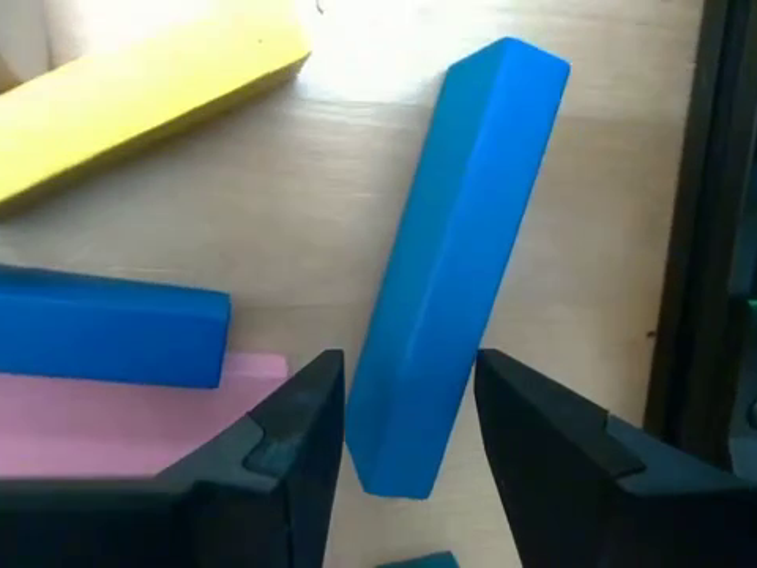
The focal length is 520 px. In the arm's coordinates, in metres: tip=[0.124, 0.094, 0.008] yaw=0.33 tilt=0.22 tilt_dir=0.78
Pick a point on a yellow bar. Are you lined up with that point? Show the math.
Yellow bar: pixel (87, 115)
Where the gripper would land: (418, 368)
Gap right in the picture ≈ -0.058 m
Gap up in the picture ≈ 0.050 m
Picture right, in the arm's axes = (cos(yaw), sin(yaw)) = (cos(0.33), sin(0.33)) = (0.946, 0.324)
Picture up, in the arm's axes = (-sin(yaw), cos(yaw)) = (-0.324, 0.946)
Move = gap right · picture right + gap up · picture up = -0.058 · (0.946, 0.324) + 0.050 · (-0.324, 0.946) = (-0.071, 0.029) m
New position = tip + move = (0.124, 0.094) + (-0.071, 0.029) = (0.053, 0.123) m
Distance to move = √((-0.071)² + 0.029²) = 0.077 m
Lined up (within 0.02 m)? 0.077 ≥ 0.02, so no
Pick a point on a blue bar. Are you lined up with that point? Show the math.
Blue bar: pixel (453, 259)
Where the gripper would land: (418, 368)
Gap right in the picture ≈ 0.004 m
Gap up in the picture ≈ 0.025 m
Picture right, in the arm's axes = (cos(yaw), sin(yaw)) = (cos(0.33), sin(0.33)) = (0.946, 0.324)
Picture up, in the arm's axes = (-sin(yaw), cos(yaw)) = (-0.324, 0.946)
Move = gap right · picture right + gap up · picture up = 0.004 · (0.946, 0.324) + 0.025 · (-0.324, 0.946) = (-0.004, 0.025) m
New position = tip + move = (0.124, 0.094) + (-0.004, 0.025) = (0.120, 0.119) m
Distance to move = √((-0.004)² + 0.025²) = 0.025 m
Lined up (within 0.02 m)? 0.025 ≥ 0.02, so no
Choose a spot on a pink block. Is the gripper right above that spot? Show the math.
Pink block: pixel (40, 434)
Where the gripper would land: (418, 368)
Gap right in the picture ≈ -0.076 m
Gap up in the picture ≈ -0.008 m
Picture right, in the arm's axes = (cos(yaw), sin(yaw)) = (cos(0.33), sin(0.33)) = (0.946, 0.324)
Picture up, in the arm's axes = (-sin(yaw), cos(yaw)) = (-0.324, 0.946)
Move = gap right · picture right + gap up · picture up = -0.076 · (0.946, 0.324) + (-0.008) · (-0.324, 0.946) = (-0.069, -0.032) m
New position = tip + move = (0.124, 0.094) + (-0.069, -0.032) = (0.055, 0.062) m
Distance to move = √((-0.069)² + (-0.032)²) = 0.076 m
Lined up (within 0.02 m)? 0.076 ≥ 0.02, so no
